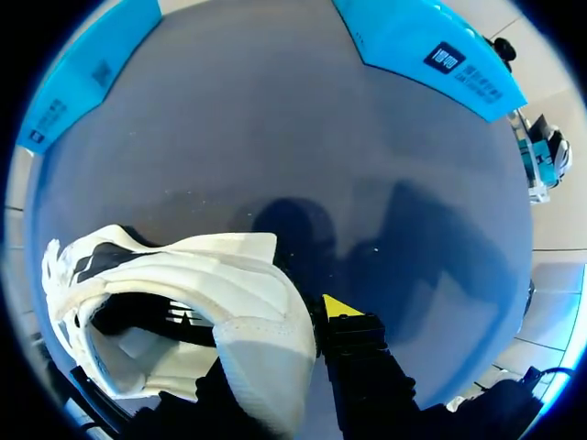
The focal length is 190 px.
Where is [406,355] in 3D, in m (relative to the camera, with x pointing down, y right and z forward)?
(0.160, 0.123, 0.175)

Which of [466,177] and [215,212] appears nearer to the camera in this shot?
[215,212]

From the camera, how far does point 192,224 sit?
14.6 cm

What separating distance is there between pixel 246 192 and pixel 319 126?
0.309ft

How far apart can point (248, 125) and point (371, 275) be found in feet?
0.602

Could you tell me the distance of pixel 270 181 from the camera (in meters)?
0.159

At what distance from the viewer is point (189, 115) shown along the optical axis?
0.148m

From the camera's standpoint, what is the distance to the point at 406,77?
199 millimetres

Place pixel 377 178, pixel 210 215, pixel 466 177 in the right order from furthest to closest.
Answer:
pixel 466 177, pixel 377 178, pixel 210 215

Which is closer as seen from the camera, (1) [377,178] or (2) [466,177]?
(1) [377,178]

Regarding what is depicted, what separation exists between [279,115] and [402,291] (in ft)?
0.706

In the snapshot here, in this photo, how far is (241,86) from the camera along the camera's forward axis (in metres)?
0.158

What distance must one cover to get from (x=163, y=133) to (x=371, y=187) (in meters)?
0.220

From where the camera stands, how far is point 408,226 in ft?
0.593

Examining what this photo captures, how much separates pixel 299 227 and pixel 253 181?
0.183ft

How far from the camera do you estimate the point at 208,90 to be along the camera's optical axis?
152mm

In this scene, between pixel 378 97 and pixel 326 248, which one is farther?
pixel 378 97

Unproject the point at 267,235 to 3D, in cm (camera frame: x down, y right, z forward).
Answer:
(0.7, -2.8, 13.4)

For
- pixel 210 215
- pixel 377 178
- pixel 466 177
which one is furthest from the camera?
pixel 466 177

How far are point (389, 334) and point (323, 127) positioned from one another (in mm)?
225

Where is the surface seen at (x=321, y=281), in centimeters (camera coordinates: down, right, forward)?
(4.9, 1.3, 16.2)

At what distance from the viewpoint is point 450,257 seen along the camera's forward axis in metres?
0.191

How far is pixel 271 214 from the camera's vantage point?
0.158 meters
